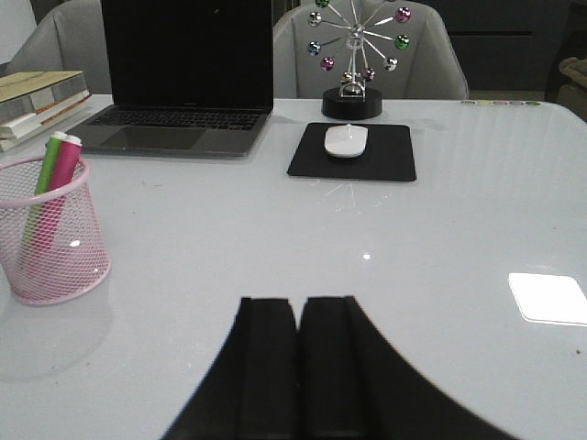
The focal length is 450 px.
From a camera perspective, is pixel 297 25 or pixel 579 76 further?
pixel 579 76

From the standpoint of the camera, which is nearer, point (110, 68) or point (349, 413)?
point (349, 413)

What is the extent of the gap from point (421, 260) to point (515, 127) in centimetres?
41.5

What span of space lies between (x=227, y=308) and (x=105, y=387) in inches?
4.07

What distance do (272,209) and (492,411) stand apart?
0.968ft

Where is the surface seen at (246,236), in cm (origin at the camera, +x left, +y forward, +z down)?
(4.5, 46.0, 2.7)

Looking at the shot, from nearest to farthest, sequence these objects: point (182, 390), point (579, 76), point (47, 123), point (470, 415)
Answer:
1. point (470, 415)
2. point (182, 390)
3. point (47, 123)
4. point (579, 76)

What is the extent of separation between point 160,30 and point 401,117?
0.441 metres

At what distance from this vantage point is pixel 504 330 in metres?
0.341

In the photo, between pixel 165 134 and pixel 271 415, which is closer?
pixel 271 415

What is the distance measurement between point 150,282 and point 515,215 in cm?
37.6

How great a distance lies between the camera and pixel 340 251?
1.419 ft

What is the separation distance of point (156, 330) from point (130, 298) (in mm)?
49

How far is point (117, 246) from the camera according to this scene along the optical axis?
45.1 cm

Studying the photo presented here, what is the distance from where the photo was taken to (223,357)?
0.296ft

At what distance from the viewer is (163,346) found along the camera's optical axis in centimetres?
33.5

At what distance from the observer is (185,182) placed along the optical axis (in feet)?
1.870

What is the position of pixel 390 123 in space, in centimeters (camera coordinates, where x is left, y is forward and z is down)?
(-16.5, 75.1, -14.3)

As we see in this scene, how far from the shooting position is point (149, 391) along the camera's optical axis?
0.301 meters

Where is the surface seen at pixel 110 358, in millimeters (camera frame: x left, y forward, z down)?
(129, 326, 107)

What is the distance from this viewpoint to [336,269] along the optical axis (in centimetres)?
41.0

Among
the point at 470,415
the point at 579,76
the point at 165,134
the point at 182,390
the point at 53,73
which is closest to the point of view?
the point at 470,415

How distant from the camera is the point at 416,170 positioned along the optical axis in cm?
58.7
